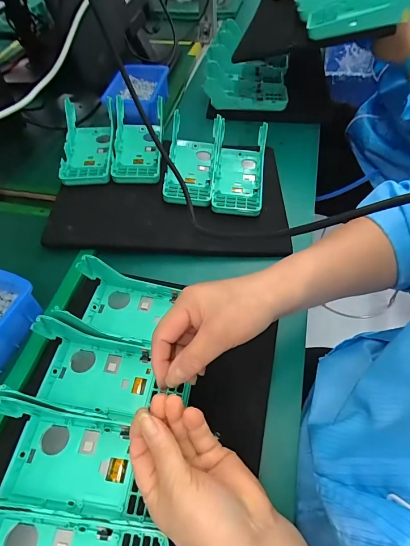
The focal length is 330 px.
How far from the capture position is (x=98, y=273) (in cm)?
40.5

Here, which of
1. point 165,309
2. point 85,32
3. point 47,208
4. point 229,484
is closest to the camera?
point 229,484

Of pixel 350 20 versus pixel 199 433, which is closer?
pixel 199 433

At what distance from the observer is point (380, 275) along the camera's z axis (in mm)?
318

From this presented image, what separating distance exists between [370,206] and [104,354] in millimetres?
302

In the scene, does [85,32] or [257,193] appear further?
[85,32]

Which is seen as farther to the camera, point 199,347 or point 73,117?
point 73,117

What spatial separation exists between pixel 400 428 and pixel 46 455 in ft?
0.99

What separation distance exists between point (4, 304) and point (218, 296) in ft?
0.88

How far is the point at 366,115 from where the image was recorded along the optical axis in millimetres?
795

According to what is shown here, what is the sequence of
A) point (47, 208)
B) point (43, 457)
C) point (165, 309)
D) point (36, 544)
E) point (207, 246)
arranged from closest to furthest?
point (36, 544) < point (43, 457) < point (165, 309) < point (207, 246) < point (47, 208)

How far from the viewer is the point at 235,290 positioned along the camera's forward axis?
263 millimetres

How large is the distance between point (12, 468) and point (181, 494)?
0.18 m

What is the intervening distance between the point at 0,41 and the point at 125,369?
107.5 cm

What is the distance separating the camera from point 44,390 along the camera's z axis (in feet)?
1.12

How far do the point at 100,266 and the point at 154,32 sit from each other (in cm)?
70.2

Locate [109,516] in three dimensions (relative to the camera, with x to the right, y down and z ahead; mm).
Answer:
(-81, 206, 278)

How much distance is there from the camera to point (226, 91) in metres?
0.68

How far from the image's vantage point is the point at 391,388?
251 mm

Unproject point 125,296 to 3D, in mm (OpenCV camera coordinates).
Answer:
(-100, 30, 408)

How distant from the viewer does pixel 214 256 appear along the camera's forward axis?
0.46 meters

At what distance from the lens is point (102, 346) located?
0.37 m

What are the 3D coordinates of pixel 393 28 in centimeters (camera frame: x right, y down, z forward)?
(27.7, -35.9, 48.1)
